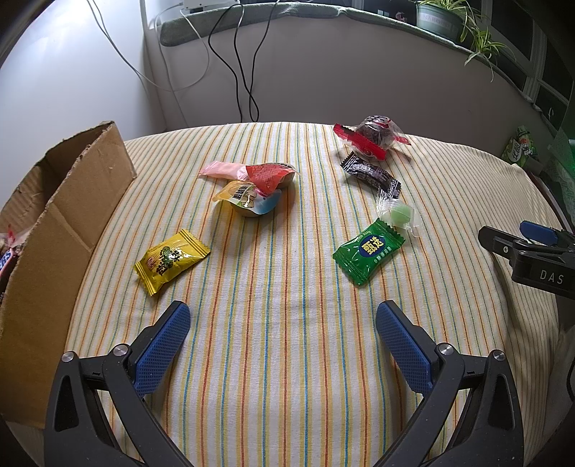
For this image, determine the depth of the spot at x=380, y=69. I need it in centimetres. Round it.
38 centimetres
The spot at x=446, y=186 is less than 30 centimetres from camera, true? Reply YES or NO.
YES
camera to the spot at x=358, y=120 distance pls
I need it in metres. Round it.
0.50 metres
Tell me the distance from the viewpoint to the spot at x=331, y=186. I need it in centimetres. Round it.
16 centimetres
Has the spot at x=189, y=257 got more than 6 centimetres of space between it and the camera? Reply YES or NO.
YES
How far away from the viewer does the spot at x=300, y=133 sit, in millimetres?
211 millimetres
